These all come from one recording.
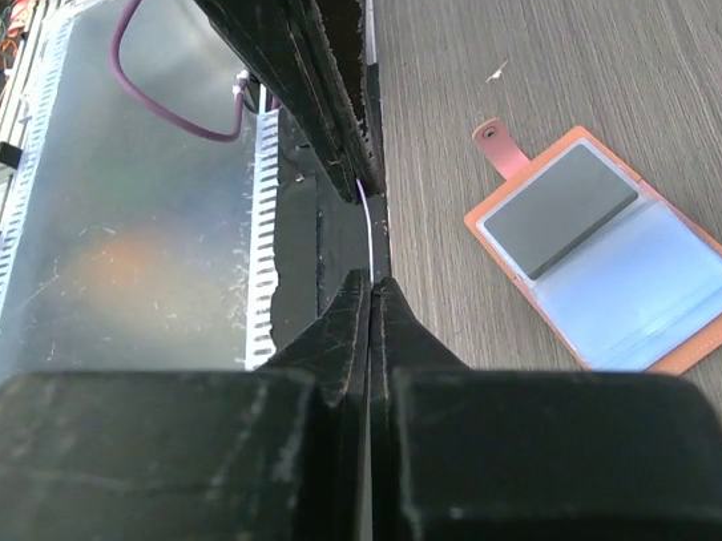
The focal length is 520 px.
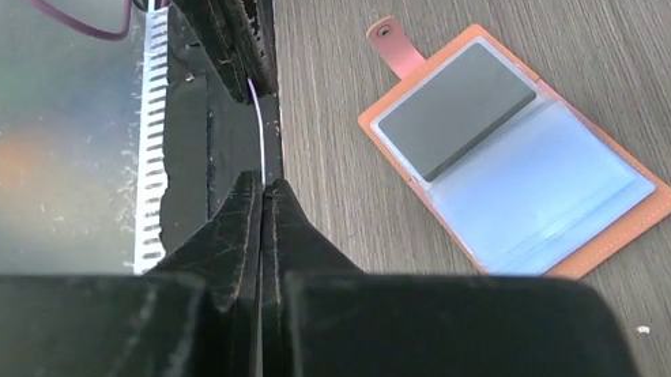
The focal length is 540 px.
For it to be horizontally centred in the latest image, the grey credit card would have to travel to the left.
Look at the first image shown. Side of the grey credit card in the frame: right.
